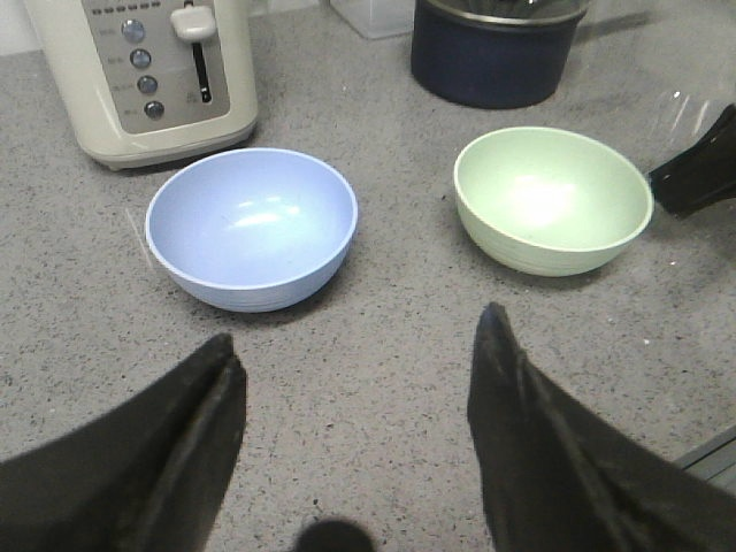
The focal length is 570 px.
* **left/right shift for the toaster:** 150 mm left
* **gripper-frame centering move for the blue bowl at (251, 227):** 81 mm left and 56 mm down
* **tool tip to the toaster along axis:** 333 mm
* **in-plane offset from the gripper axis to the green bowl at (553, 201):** 153 mm right and 49 mm down
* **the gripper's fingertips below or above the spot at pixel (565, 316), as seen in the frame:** below
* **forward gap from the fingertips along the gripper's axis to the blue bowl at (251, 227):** 299 mm
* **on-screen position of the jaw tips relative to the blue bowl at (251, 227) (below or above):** below
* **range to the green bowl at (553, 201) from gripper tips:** 376 mm
